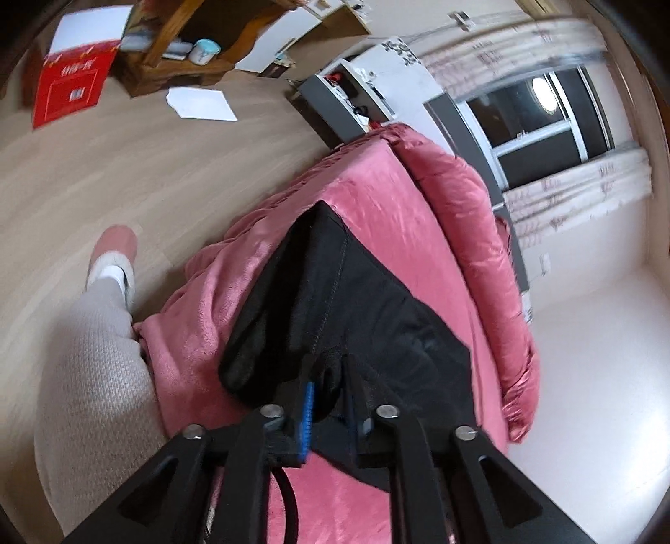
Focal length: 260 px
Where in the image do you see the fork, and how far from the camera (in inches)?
Not in the image.
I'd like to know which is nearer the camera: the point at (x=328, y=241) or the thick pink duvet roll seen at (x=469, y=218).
The point at (x=328, y=241).
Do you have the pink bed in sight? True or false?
True.
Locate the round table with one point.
Round table not found.
